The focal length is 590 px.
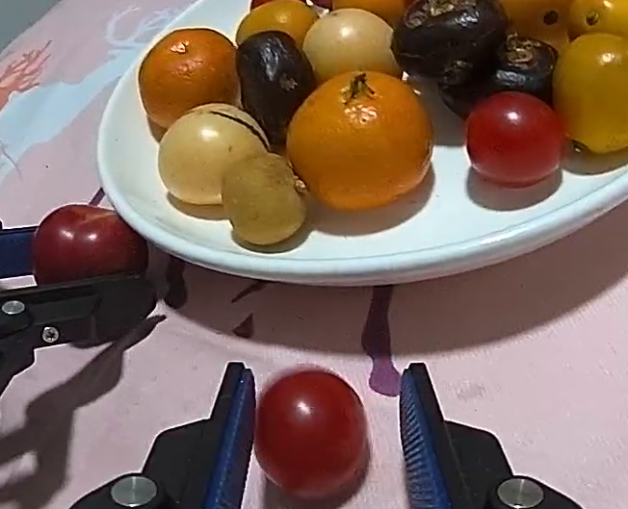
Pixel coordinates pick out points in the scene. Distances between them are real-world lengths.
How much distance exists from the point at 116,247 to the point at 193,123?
51mm

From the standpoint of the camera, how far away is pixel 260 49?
207 mm

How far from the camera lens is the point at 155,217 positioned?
0.195 m

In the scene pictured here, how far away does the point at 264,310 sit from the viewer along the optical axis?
7.36 inches

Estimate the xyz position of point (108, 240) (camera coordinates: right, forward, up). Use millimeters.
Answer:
(-66, 182, 4)

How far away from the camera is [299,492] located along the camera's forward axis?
121 mm

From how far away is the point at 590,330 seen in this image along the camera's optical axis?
147mm

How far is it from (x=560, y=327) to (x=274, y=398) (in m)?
0.082

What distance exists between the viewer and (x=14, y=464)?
17.5 centimetres

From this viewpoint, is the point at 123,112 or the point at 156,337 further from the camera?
the point at 123,112

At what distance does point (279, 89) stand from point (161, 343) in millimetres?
97

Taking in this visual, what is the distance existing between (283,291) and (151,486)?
0.114m

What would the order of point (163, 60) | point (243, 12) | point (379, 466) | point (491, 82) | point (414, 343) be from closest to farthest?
point (379, 466) < point (414, 343) < point (491, 82) < point (163, 60) < point (243, 12)

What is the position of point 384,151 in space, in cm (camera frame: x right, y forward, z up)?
(2.1, 17.0, 3.0)

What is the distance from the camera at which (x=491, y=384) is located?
14.8 centimetres

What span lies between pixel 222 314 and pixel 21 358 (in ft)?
0.221

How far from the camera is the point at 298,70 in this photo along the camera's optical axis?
0.205m

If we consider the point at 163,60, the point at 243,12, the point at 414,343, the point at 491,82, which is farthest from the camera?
the point at 243,12

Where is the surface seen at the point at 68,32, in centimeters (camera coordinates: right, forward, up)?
(-20.1, 43.1, 17.9)

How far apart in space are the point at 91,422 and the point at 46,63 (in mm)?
324

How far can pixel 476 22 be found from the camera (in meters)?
0.174

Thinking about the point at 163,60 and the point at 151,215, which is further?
the point at 163,60
